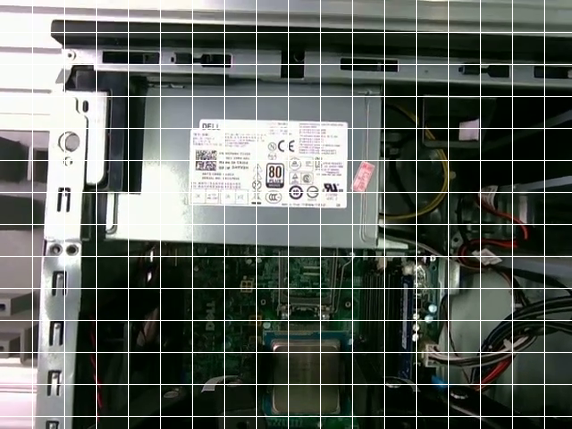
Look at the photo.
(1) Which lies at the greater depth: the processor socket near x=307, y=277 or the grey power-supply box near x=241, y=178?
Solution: The processor socket lies farther out.
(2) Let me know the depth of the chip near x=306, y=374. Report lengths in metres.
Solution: Estimated at 0.152 m.
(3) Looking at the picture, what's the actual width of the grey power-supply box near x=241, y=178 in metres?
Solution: Close to 0.079 m.
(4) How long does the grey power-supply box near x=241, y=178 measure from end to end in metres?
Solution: About 0.116 m, I think.
